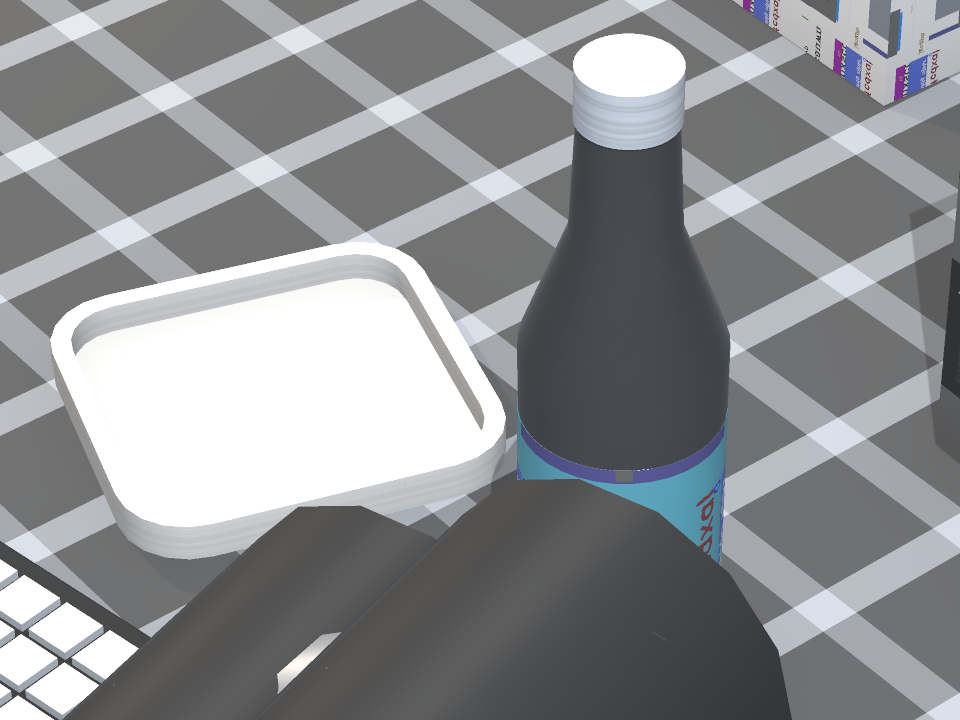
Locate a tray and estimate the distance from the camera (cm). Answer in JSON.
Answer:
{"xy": [275, 397], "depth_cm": 126.1}

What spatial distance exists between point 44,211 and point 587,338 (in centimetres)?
36.3

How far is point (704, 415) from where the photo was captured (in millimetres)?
1058

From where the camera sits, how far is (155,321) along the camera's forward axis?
1.29 m

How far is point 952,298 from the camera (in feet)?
3.95

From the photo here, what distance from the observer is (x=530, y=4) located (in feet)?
4.76

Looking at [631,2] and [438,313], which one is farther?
[631,2]

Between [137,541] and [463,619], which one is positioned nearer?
[463,619]

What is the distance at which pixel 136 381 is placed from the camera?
1268mm

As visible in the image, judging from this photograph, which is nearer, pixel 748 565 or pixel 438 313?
pixel 748 565

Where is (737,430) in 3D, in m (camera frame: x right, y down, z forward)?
(0.085, 0.023, 1.251)

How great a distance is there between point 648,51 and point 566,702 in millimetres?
296

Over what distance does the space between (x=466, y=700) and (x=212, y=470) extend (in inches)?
19.19

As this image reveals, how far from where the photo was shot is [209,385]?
4.155ft

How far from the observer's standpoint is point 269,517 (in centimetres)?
120.3

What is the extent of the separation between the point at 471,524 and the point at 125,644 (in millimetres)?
361

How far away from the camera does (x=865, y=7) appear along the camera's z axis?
138.0 centimetres

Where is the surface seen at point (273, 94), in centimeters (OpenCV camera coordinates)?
(-7.6, -9.8, 140.4)
